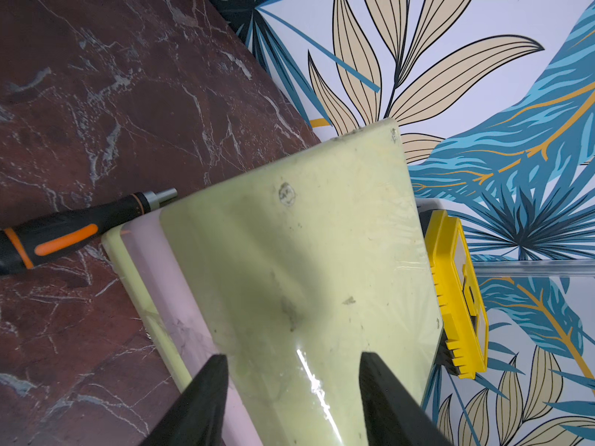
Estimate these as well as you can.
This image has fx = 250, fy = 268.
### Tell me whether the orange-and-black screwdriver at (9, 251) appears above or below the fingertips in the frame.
Above.

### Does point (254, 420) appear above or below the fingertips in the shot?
Below.

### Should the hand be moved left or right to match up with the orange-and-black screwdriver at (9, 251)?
Left.

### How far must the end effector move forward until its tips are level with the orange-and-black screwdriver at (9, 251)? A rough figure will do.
9 cm.

